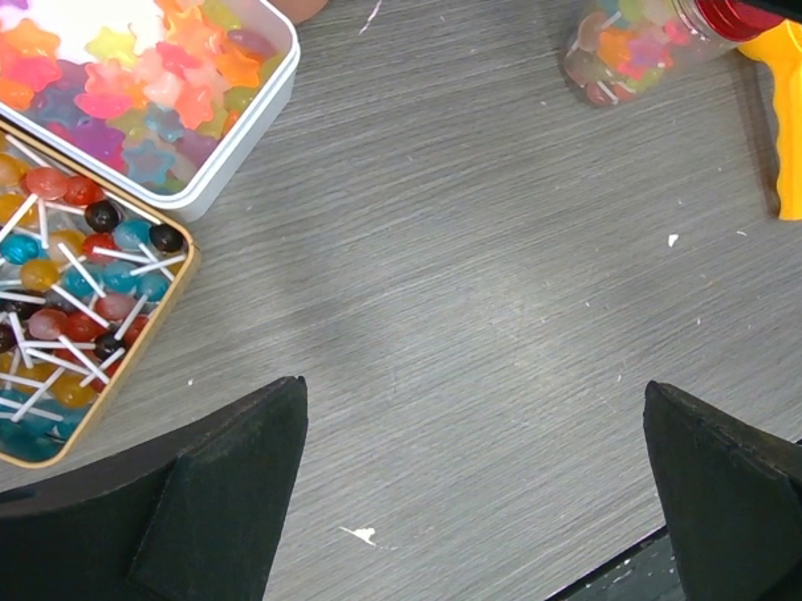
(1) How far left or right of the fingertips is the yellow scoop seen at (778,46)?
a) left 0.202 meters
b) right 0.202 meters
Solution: b
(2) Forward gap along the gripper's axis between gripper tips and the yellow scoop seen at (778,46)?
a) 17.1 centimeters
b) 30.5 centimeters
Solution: b
